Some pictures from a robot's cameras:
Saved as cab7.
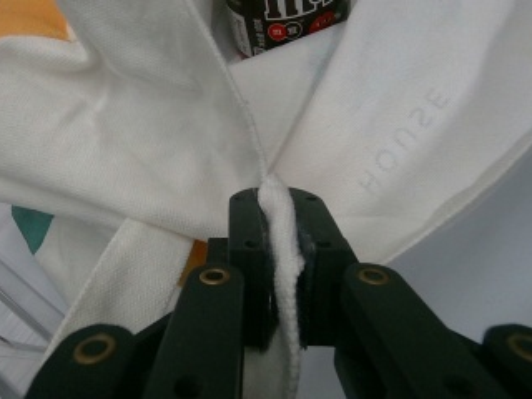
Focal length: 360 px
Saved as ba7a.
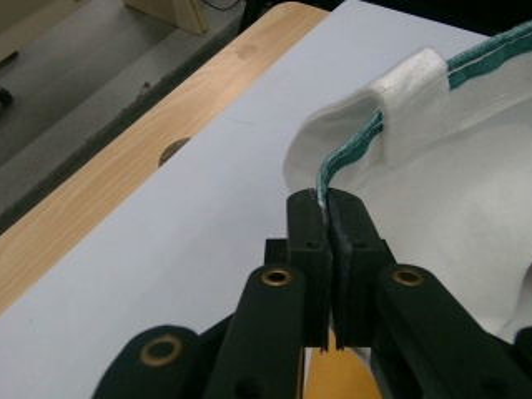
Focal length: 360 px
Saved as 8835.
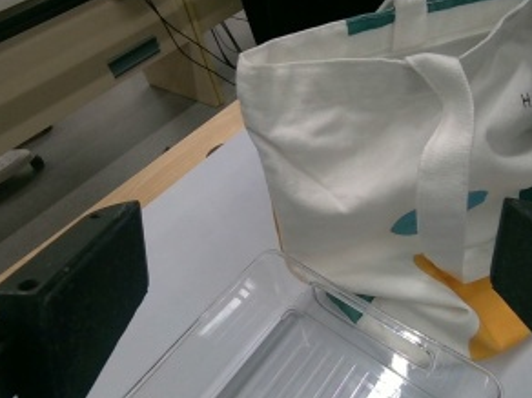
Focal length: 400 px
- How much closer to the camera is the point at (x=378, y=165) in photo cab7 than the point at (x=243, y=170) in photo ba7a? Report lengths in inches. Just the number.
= 6.8
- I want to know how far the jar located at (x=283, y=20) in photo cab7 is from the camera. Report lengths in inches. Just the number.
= 6.6
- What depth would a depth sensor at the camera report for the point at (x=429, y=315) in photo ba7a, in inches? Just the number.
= 2.3
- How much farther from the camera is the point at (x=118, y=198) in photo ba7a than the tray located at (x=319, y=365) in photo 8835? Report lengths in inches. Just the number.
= 2.1
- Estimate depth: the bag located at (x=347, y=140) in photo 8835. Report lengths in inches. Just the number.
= 9.3
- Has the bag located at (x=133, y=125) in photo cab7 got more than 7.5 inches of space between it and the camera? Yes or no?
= No
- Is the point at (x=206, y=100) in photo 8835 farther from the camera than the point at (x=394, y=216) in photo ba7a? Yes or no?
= Yes
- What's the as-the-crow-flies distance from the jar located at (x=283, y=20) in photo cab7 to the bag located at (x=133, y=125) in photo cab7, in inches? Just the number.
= 3.8
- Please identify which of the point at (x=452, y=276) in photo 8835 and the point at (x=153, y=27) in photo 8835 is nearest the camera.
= point at (x=452, y=276) in photo 8835
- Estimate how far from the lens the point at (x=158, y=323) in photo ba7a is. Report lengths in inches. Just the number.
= 9.6
